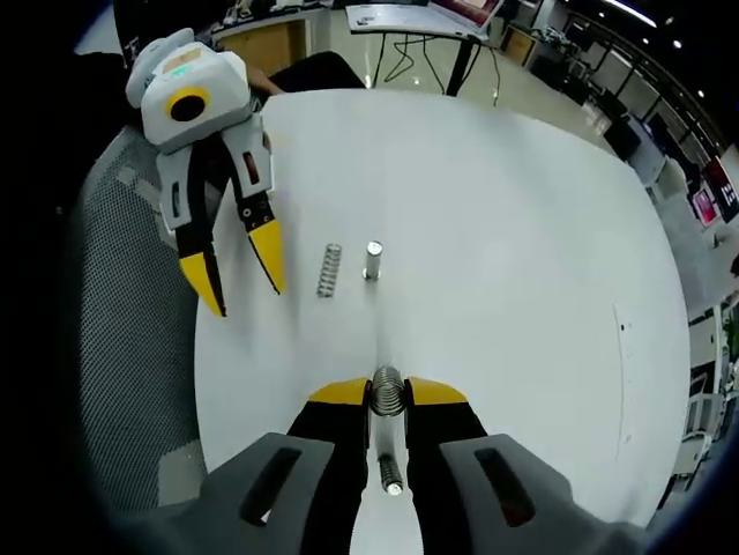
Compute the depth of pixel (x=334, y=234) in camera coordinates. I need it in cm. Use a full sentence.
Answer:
In this image, the depth of pixel (x=334, y=234) is roughly 25.2 centimeters.
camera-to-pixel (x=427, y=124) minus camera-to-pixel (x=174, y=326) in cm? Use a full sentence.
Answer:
How much farther pixel (x=427, y=124) is than pixel (x=174, y=326) from the camera: 14.1 centimeters.
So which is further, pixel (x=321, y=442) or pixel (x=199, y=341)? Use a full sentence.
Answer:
Depth comparison of pixel (x=321, y=442) and pixel (x=199, y=341): the farther is pixel (x=199, y=341).
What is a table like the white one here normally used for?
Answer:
Holding things to work on
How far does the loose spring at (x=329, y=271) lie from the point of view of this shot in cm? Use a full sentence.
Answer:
The scene depth at the loose spring at (x=329, y=271) is 23.2 centimeters.
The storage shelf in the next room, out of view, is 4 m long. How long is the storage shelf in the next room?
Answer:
The storage shelf in the next room is 4 m long.
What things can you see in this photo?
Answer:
There are grippers with yellow tips, metal springs, small metal pegs, a white table, a grey mesh surface and an office-like room behind.
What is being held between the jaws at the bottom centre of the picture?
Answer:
It is a coiled metal spring.
